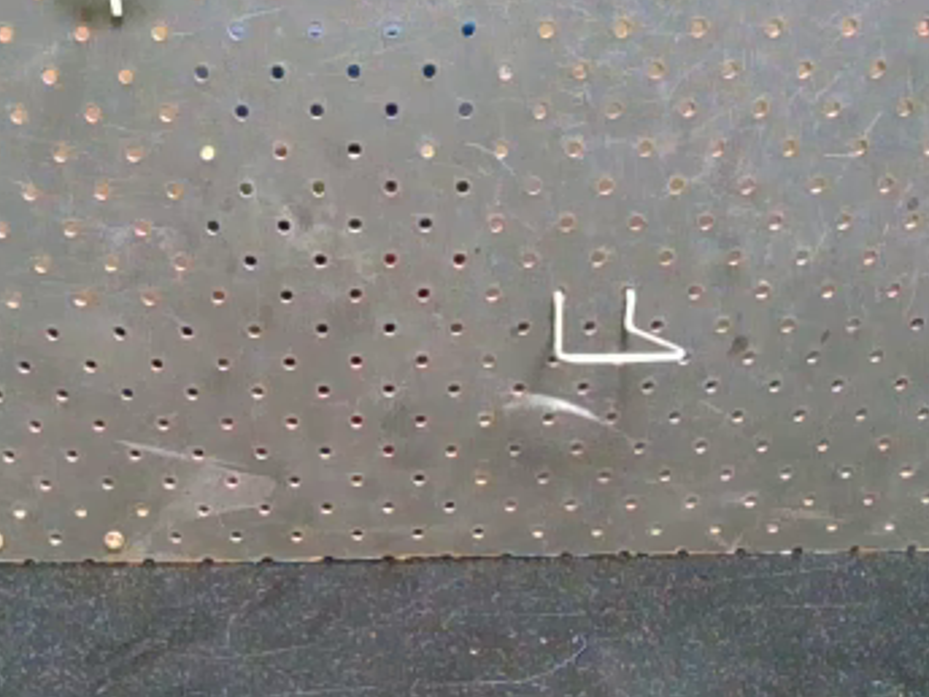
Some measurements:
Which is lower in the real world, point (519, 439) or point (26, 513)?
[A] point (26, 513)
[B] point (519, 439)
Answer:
A
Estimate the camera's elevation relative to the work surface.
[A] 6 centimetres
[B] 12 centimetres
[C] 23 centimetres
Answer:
C
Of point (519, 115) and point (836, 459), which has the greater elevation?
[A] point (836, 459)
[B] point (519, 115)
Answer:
B
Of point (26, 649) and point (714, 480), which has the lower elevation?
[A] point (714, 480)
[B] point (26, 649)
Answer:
B
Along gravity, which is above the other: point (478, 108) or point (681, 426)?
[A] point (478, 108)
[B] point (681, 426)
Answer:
A
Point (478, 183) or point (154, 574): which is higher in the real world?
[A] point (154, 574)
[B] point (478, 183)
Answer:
B
